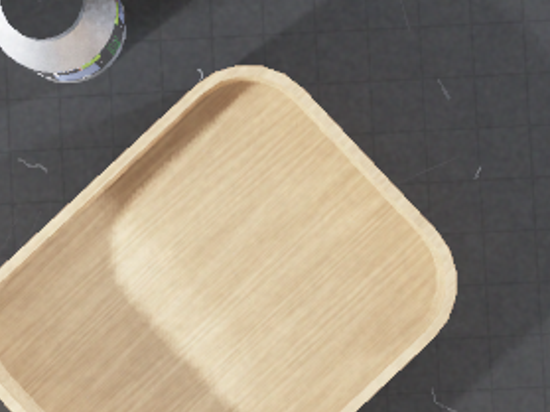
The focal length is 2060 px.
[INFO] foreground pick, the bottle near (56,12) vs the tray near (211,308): The bottle.
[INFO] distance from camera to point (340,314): 33.5 inches.
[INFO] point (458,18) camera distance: 33.7 inches.
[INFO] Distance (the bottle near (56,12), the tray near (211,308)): 6.7 inches.
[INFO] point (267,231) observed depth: 33.5 inches.
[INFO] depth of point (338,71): 33.6 inches.
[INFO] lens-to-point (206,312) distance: 33.5 inches.
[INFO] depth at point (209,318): 33.5 inches.
